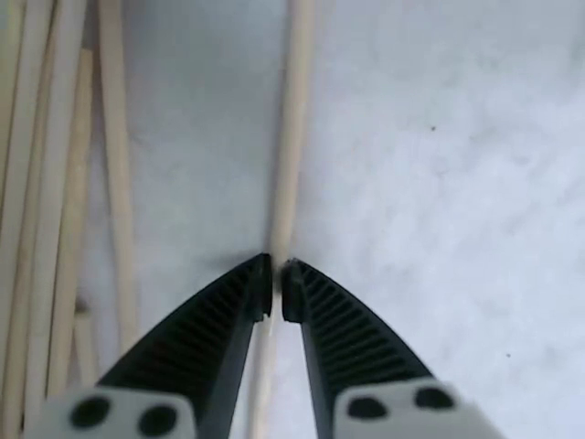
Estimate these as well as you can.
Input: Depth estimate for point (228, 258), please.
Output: In camera coordinates, point (228, 258) has a depth of 124 millimetres.
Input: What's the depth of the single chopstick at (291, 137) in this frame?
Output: Looking through the camera, the single chopstick at (291, 137) is about 113 millimetres away.
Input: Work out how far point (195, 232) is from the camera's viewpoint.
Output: Relative to the camera, point (195, 232) sits at a depth of 122 millimetres.
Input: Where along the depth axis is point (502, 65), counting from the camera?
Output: The distance from the camera to point (502, 65) comes out to 107 millimetres.
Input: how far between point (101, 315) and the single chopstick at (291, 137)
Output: A straight line from point (101, 315) to the single chopstick at (291, 137) would be 81 millimetres long.
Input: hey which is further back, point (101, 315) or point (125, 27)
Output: As for point (101, 315) and point (125, 27), the farther away is point (101, 315).
